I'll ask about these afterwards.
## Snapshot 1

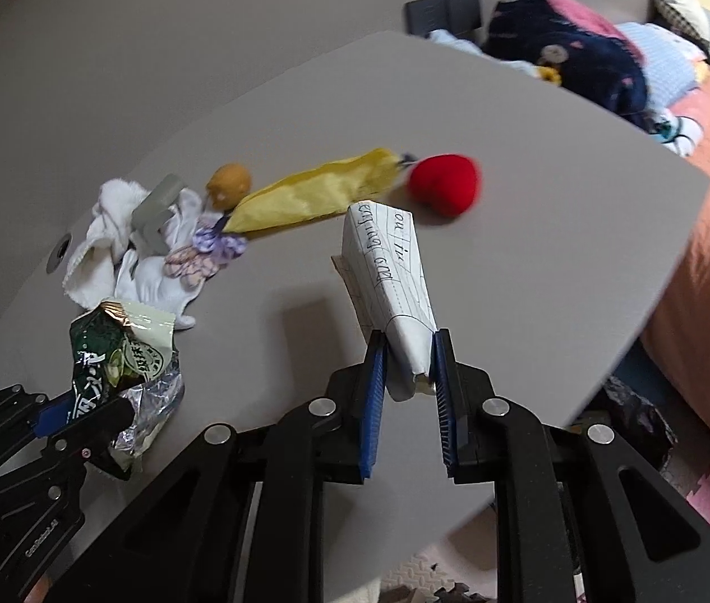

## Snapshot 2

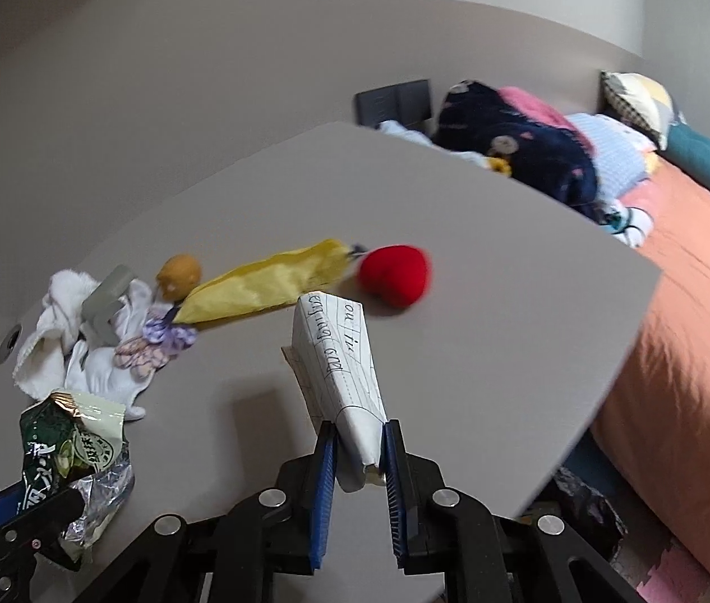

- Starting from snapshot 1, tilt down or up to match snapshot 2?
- up
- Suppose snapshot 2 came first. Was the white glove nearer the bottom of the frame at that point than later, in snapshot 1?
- yes
